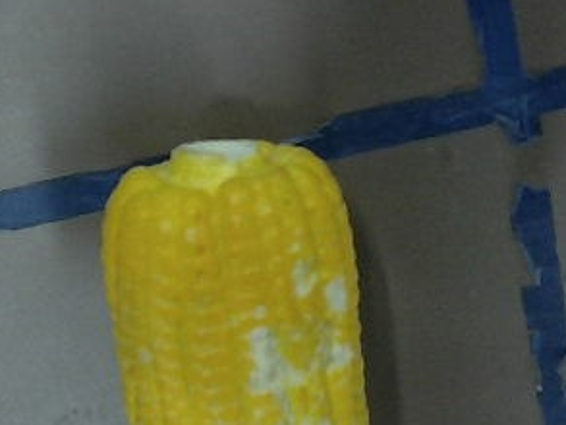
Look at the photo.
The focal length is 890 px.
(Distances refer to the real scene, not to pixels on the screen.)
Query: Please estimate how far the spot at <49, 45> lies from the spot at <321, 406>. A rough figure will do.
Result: ~94 mm
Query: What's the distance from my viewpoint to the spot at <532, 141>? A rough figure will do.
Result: ~204 mm
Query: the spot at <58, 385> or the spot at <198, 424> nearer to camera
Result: The spot at <198, 424>
